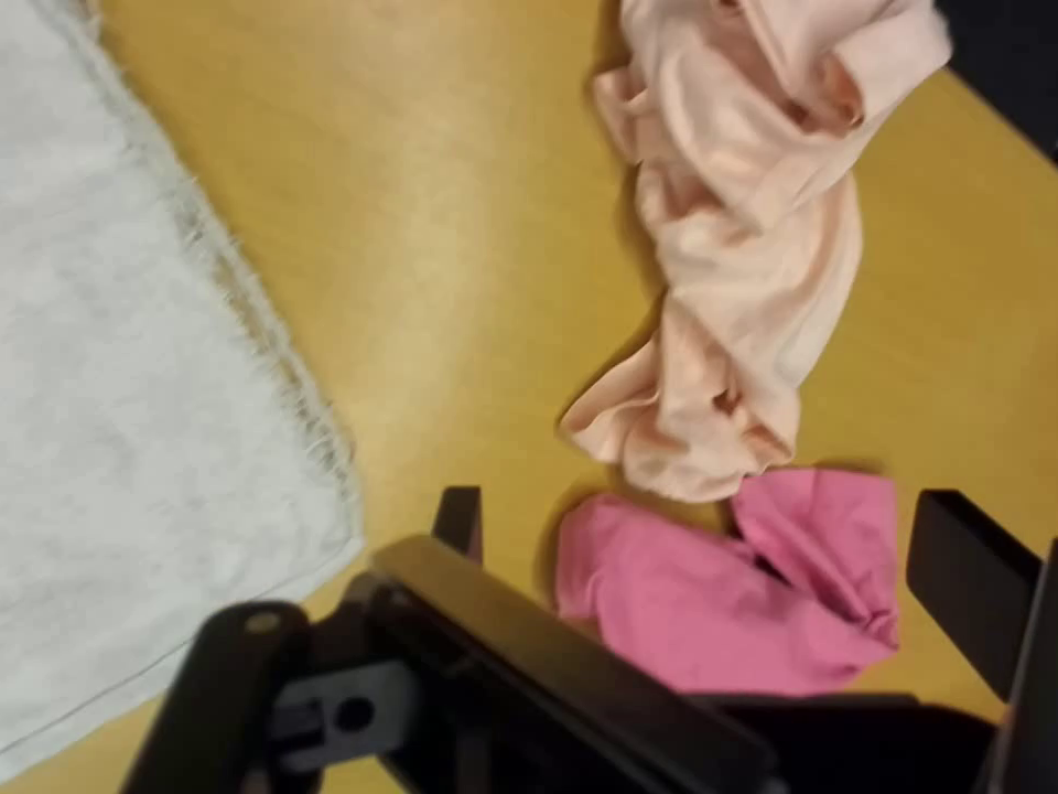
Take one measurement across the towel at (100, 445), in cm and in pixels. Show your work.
Real size ≈ 29.8 cm
Opposite edges: (100, 45), (100, 725)
Size in pixels = 725 − 45 = 680 px
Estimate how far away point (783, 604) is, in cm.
52.5
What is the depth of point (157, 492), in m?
0.361
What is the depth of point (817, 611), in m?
0.540
